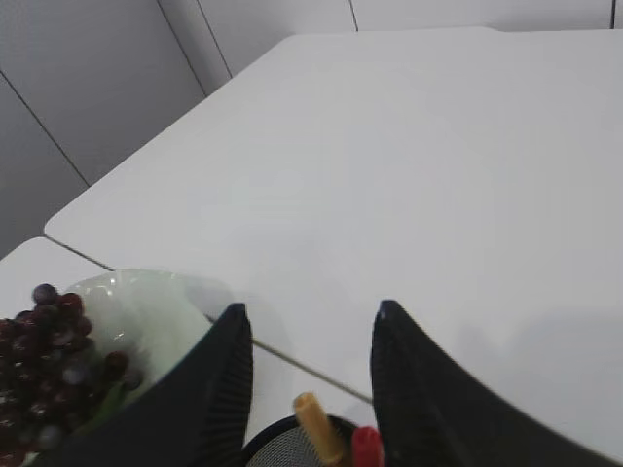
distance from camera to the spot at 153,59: 109.3 cm
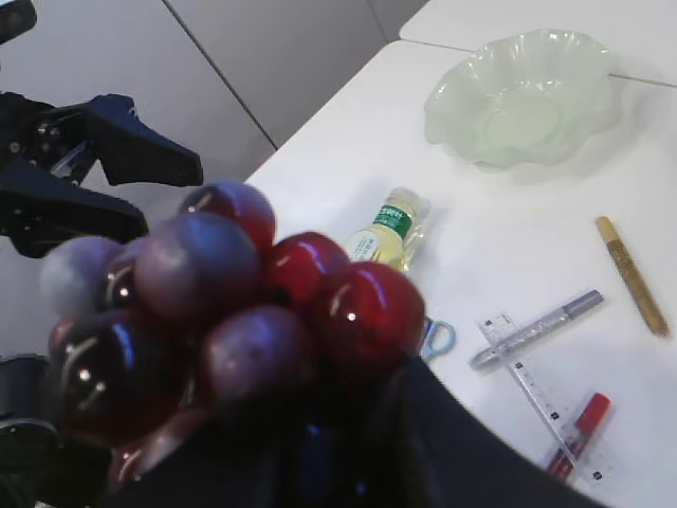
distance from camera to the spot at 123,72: 103.7 cm
